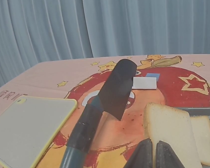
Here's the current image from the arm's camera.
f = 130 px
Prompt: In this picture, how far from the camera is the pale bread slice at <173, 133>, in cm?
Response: 8.8

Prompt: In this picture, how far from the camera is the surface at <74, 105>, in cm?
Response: 30.1

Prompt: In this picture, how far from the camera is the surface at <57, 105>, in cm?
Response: 32.4

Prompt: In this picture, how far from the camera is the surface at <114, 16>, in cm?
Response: 93.4

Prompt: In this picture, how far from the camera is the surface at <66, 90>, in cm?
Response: 38.6

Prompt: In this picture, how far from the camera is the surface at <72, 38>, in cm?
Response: 121.5

